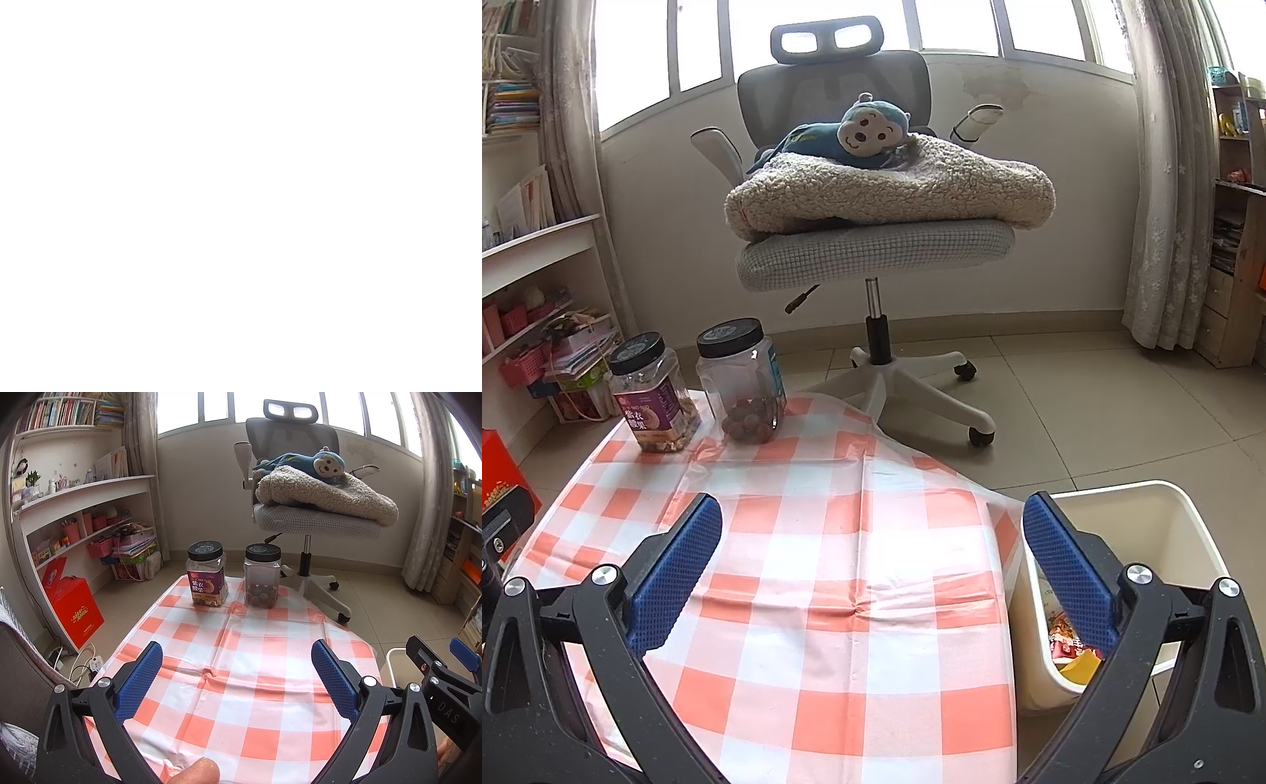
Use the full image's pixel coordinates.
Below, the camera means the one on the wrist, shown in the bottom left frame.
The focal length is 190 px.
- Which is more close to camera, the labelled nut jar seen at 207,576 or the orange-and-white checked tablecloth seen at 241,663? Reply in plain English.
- Looking at the labelled nut jar seen at 207,576 and the orange-and-white checked tablecloth seen at 241,663, what sits nearer the lens is the orange-and-white checked tablecloth.
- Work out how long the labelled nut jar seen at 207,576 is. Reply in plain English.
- The real-world length of the labelled nut jar seen at 207,576 comes to approximately 188 millimetres.
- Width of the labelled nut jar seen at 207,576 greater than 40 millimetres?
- Yep.
